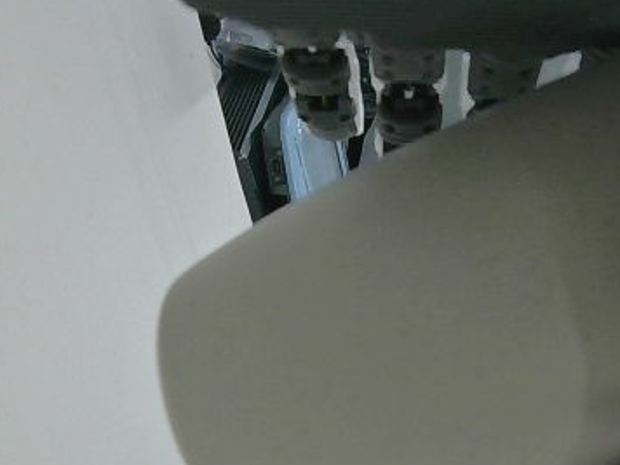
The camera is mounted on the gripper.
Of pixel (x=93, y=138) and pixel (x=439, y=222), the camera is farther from pixel (x=93, y=138).
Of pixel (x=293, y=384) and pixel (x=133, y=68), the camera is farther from pixel (x=133, y=68).
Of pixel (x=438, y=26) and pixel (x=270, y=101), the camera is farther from pixel (x=270, y=101).
